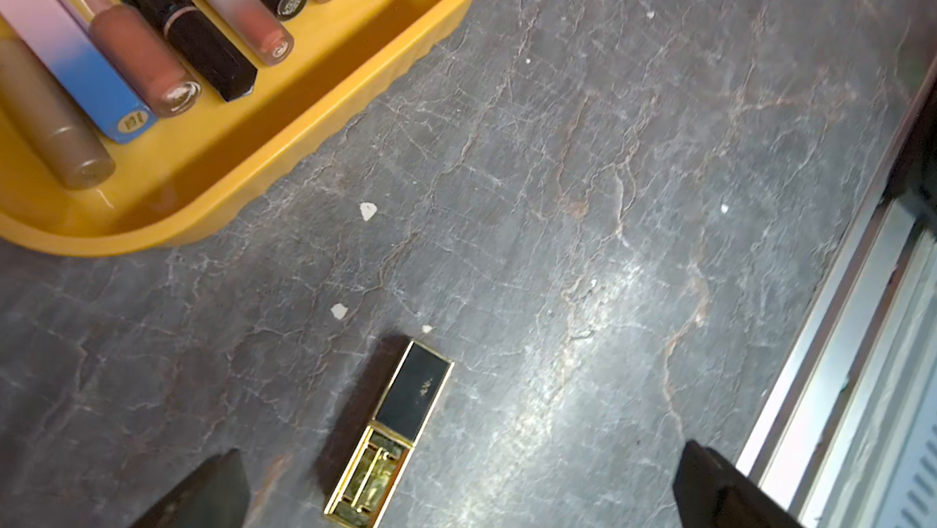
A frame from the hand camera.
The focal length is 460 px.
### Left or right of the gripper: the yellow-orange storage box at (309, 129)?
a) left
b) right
a

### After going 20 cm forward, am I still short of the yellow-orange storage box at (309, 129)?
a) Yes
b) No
b

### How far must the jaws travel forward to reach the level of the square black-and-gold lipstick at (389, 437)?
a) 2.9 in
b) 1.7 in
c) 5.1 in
a

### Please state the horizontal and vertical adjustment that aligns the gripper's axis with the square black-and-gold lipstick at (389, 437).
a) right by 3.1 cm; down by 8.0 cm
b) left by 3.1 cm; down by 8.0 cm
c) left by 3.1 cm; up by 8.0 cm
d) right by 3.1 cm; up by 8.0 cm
b

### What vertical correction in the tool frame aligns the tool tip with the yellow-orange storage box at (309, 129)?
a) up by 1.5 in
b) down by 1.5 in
a

